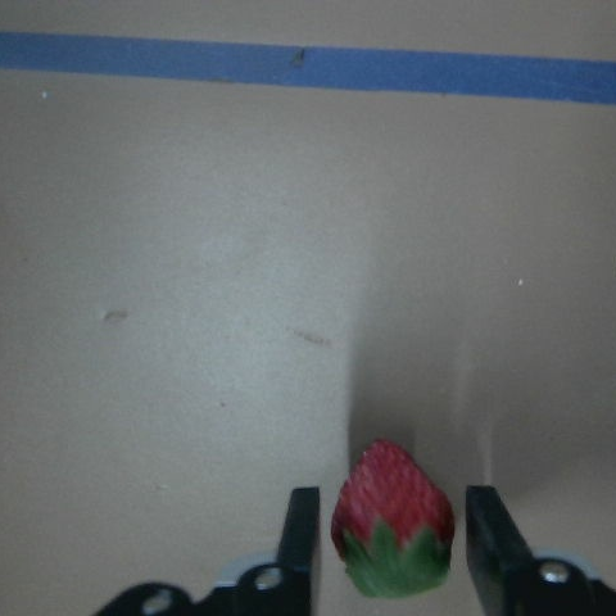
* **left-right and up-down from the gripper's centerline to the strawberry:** 0 cm to the left / 1 cm up
